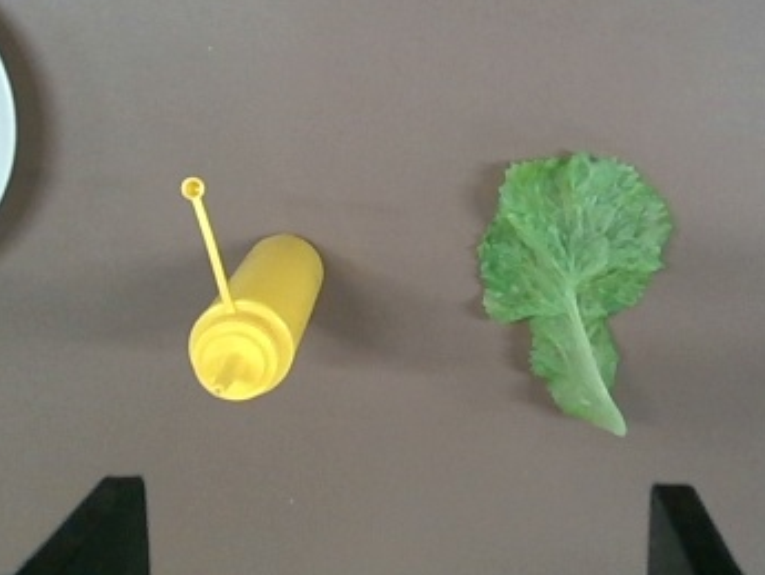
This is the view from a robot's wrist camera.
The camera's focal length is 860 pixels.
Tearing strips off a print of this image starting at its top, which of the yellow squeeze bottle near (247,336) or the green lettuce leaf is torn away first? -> The green lettuce leaf
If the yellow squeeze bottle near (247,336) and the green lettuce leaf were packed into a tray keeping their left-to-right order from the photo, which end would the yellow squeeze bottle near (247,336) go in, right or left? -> Left
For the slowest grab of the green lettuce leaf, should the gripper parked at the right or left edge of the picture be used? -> Left
